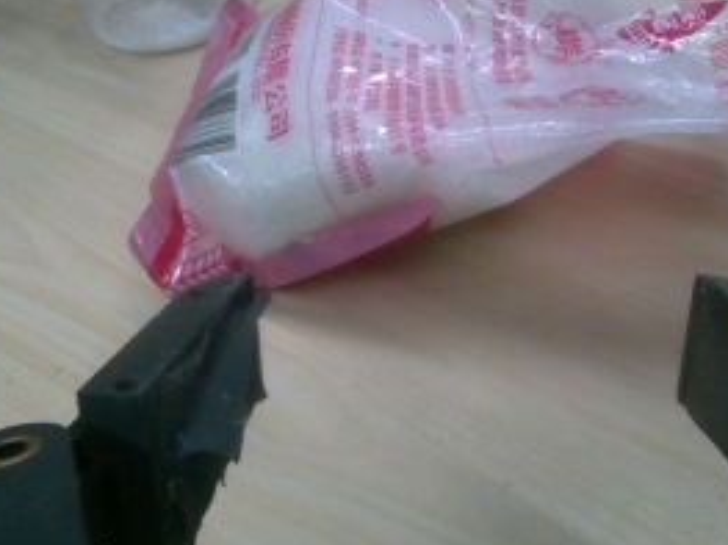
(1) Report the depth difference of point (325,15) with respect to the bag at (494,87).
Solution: 0.023 metres
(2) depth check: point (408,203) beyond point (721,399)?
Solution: Yes
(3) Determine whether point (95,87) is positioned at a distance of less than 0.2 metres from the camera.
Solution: No
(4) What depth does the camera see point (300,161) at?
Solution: 0.155 metres
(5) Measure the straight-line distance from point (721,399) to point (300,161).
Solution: 0.109 metres
